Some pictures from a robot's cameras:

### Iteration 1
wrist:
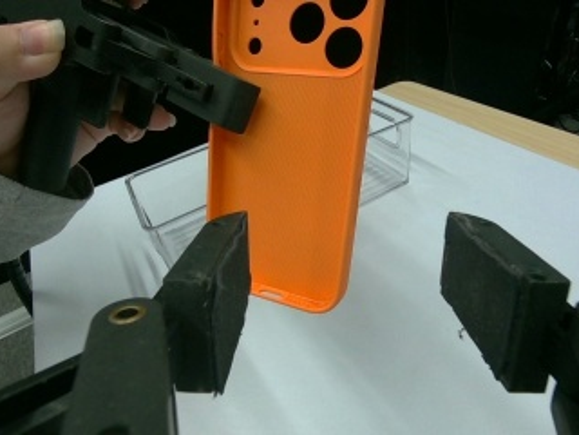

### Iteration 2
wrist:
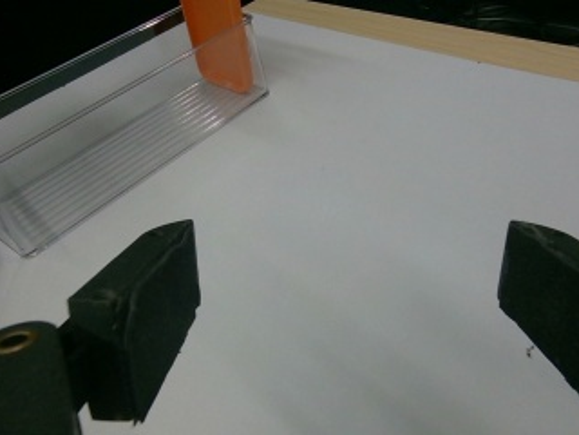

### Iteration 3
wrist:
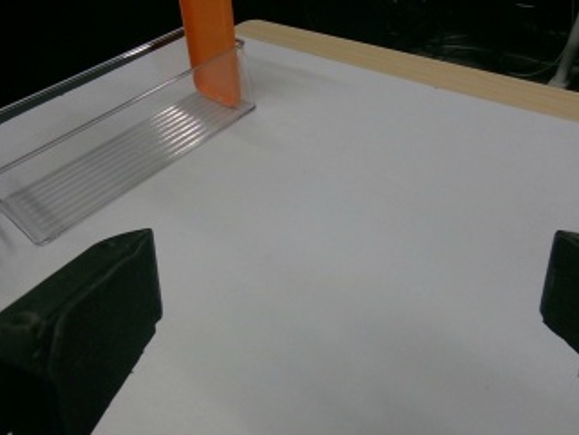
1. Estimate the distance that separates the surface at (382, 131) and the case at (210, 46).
I'd say 196 millimetres.
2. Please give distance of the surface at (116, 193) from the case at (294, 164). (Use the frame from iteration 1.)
About 378 millimetres apart.
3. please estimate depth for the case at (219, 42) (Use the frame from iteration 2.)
Around 334 millimetres.
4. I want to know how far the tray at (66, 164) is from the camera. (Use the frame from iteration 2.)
Approximately 371 millimetres.
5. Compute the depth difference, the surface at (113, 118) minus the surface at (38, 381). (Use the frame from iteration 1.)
About 169 millimetres further away.
